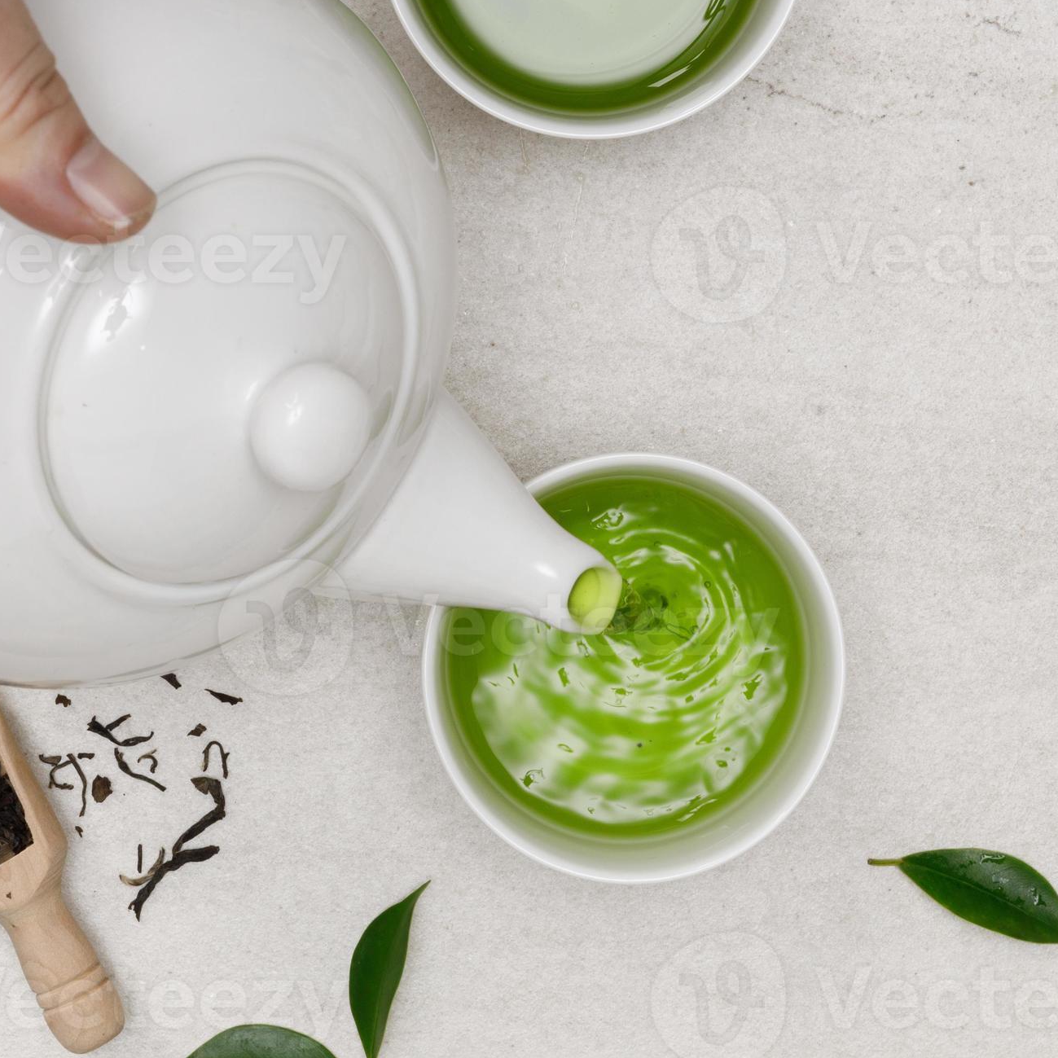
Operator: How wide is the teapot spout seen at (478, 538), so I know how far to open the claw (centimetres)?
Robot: 3.0 centimetres
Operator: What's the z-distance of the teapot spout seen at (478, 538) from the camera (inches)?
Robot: 16.4 inches
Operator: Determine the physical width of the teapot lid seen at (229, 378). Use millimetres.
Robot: 80 millimetres
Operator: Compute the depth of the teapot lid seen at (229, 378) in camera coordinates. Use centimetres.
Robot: 35.8 centimetres
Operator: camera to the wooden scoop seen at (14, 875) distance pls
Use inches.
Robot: 20.2 inches
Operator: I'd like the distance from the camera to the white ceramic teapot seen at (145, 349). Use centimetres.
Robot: 35.6 centimetres
